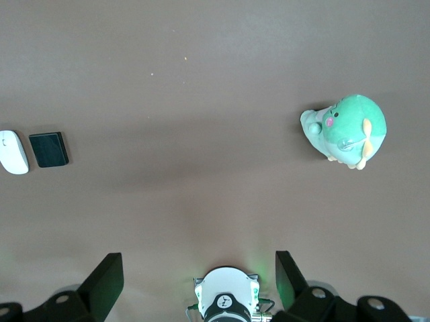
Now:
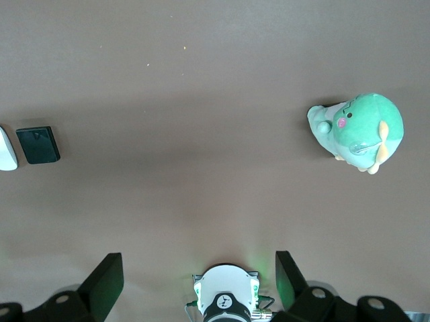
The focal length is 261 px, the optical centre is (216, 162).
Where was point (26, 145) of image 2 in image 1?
[37, 150]
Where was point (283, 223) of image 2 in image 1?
[281, 225]
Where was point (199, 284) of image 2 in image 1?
[199, 286]
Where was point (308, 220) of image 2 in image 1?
[305, 221]
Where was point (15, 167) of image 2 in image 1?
[27, 170]
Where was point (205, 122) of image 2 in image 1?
[205, 126]
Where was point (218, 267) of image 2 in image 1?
[218, 269]
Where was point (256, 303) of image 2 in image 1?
[257, 307]
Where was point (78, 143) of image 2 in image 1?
[86, 148]
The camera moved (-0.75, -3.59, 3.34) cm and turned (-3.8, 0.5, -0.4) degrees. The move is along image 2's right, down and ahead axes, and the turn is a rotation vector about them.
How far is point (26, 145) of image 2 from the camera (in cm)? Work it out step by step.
In image 1: (37, 150)
Lens distortion: small
Corrected for the turn = (37, 150) rotated by (3.8, -0.5, 0.4) degrees = (33, 131)
Disparity in y = 131 - 145 = -14 px
Pixels from centre = 131 - 162 = -31 px
Depth = (focal length * move down - pixels from centre * move ahead) / disparity = (261 * (-3.59) - (-31) * 3.34) / (-14) = (-936.99 - (-103.54)) / (-14) = -833.45 / (-14) = 59.5 cm
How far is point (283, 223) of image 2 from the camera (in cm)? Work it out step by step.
In image 1: (281, 225)
Lens distortion: small
Corrected for the turn = (281, 225) rotated by (3.8, -0.5, 0.4) degrees = (277, 207)
Disparity in y = 207 - 223 = -16 px
Pixels from centre = 207 - 162 = 45 px
Depth = (focal length * move down - pixels from centre * move ahead) / disparity = (261 * (-3.59) - 45 * 3.34) / (-16) = (-936.99 - 150.3) / (-16) = -1087.29 / (-16) = 68.0 cm
